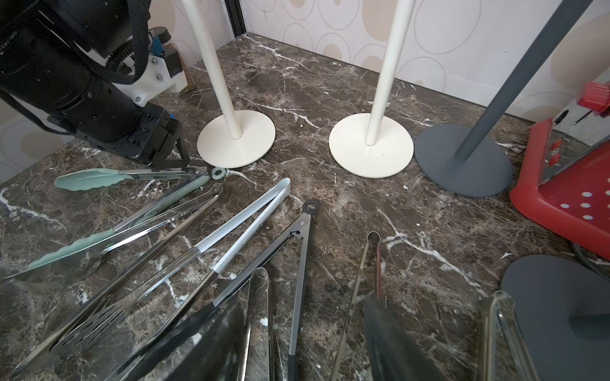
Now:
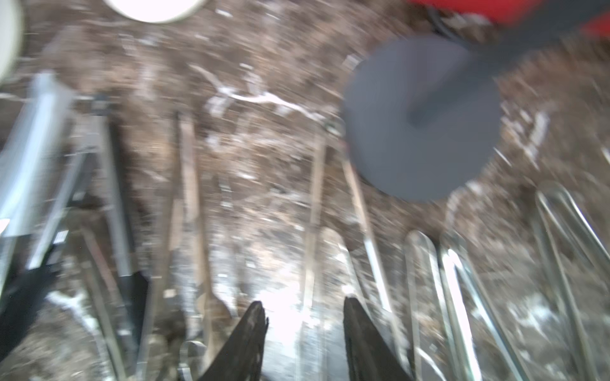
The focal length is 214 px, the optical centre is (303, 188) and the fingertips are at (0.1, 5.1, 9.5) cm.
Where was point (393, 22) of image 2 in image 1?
[537, 239]
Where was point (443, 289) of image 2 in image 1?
out of view
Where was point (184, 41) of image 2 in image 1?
[374, 192]
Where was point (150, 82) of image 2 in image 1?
[344, 206]
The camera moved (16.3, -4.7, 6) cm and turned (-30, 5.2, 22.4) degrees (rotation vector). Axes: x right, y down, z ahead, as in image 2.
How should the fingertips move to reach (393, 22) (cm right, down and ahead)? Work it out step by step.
In image 1: (537, 239)
Lens distortion: small
Without the rotation = (537, 239) rotated by (30, -5.2, -22.4) degrees = (503, 33)
Parallax in x = 503 - 393 = 110 px
Pixels from centre = 503 - 303 = 200 px
Depth = (focal length · move right - pixels from centre · move ahead) / parallax = (214 · 16.3 - 200 · 6) / 110 = (3488.2 - 1200) / 110 = 2288.2 / 110 = 20.8 cm
Right of the camera ≈ 8.8 cm
Down from the camera ≈ -15.1 cm
From the fingertips = (right, down, depth) - fingertips = (8.8, -15.1, 20.8) - (0.1, 5.1, 9.5) = (8.7, -20.2, 11.3) cm
Would closing now pinch that exact spot? no
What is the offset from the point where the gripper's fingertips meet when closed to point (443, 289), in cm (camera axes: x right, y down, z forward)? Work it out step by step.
In image 1: out of view, so can't triangulate
Estimated depth ≈ 17.6 cm
Right of the camera ≈ 11.6 cm
Down from the camera ≈ 7.7 cm
From the fingertips = (right, down, depth) - fingertips = (11.6, 7.7, 17.6) - (0.1, 5.1, 9.5) = (11.5, 2.6, 8.1) cm
Would closing now pinch that exact spot? no
